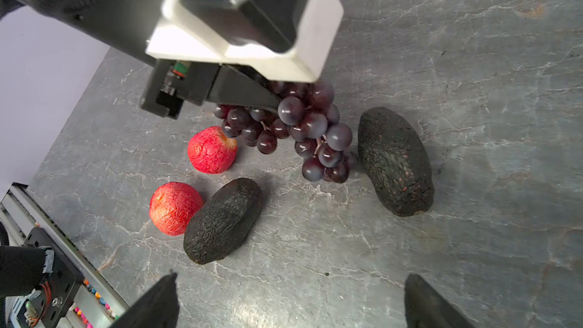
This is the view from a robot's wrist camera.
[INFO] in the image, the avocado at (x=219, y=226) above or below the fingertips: above
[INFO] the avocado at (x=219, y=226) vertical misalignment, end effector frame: 3.6 in down
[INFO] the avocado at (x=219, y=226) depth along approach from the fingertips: 5.0 in
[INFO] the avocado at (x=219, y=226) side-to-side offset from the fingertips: 2.5 in to the left
